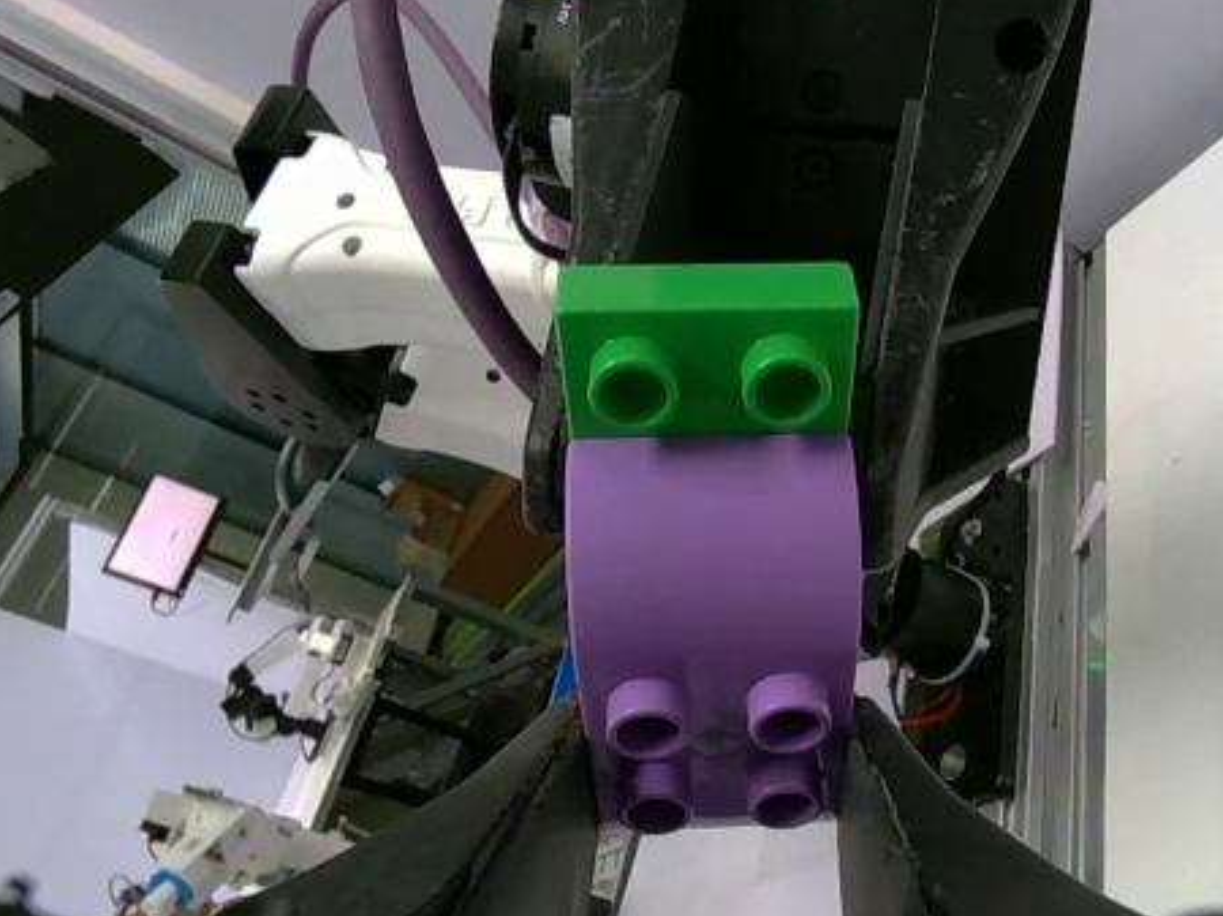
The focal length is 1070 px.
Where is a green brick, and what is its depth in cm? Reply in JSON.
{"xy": [675, 349], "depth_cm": 11.0}
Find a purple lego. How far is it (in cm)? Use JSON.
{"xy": [710, 550], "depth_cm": 11.4}
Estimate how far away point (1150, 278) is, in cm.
61.5
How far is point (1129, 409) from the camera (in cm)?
58.3
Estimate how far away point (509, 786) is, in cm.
10.4
